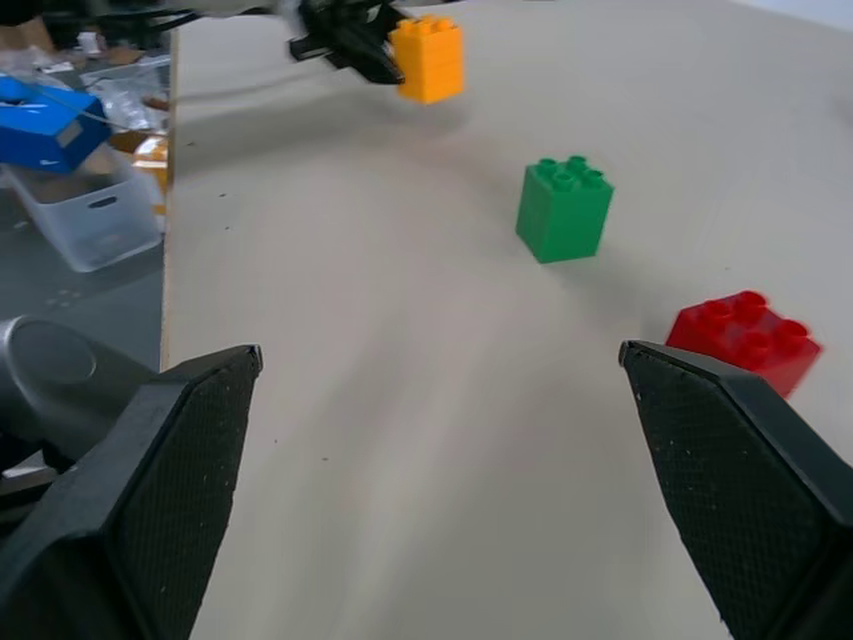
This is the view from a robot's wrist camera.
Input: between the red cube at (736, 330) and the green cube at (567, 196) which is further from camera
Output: green cube
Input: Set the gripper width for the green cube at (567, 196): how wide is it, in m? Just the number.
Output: 0.04
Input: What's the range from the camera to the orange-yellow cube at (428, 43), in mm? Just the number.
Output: 314
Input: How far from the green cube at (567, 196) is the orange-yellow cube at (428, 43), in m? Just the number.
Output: 0.15
